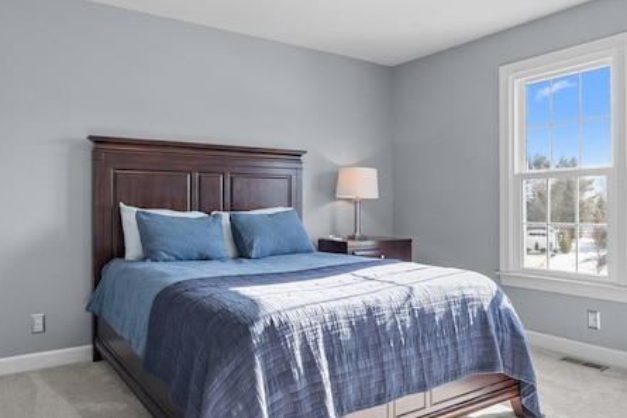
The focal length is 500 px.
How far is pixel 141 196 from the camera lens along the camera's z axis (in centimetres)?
366

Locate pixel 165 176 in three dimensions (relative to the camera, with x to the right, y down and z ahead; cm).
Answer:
(-110, -24, 375)

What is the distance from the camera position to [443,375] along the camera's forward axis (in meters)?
2.24

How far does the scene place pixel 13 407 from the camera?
2.72m

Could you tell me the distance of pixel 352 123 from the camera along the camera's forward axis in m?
4.89

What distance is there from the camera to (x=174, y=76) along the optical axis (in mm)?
3868

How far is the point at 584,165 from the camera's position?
3.64 m

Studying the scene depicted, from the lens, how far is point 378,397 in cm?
203

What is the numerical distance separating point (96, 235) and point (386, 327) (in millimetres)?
2339

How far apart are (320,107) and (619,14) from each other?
241 centimetres

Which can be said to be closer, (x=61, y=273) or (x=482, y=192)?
(x=61, y=273)

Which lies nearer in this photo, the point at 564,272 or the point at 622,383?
the point at 622,383

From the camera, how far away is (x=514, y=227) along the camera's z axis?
4019 millimetres

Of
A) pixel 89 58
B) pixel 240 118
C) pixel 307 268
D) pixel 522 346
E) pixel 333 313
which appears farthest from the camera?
pixel 240 118

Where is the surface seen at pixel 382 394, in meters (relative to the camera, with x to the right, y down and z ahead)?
(0.28, 0.75, 2.04)

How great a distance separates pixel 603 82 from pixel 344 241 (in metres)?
2.25

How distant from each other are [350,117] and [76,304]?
2.87 metres

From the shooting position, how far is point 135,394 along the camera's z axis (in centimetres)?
273

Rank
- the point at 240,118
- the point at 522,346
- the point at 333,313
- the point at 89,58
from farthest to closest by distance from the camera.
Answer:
the point at 240,118
the point at 89,58
the point at 522,346
the point at 333,313

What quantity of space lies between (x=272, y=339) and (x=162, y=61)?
2.76 meters

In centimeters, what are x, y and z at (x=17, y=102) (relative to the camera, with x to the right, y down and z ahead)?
(-192, -70, 329)

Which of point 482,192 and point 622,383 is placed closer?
point 622,383

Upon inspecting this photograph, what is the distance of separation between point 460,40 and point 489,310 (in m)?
2.74
